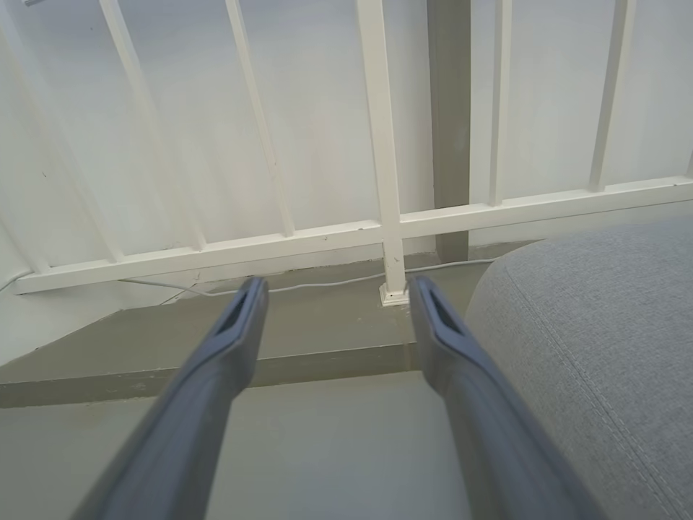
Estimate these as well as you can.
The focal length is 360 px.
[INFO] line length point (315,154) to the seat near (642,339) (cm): 75.3
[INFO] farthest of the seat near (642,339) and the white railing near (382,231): white railing
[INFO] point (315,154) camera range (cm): 88.0
